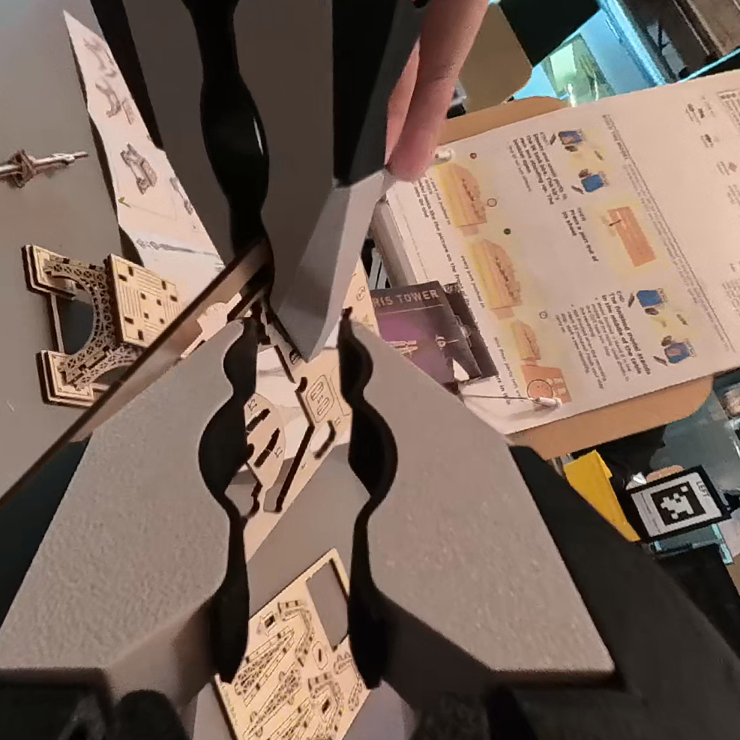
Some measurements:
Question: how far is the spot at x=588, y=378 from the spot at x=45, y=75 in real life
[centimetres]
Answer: About 47.1 cm

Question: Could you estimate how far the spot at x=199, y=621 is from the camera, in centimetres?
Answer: About 6.7 cm

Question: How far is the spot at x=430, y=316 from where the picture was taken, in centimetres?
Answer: About 51.4 cm

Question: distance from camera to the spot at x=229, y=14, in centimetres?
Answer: About 12.9 cm

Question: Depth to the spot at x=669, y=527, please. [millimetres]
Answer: About 2545 mm

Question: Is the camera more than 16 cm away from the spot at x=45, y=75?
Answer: Yes

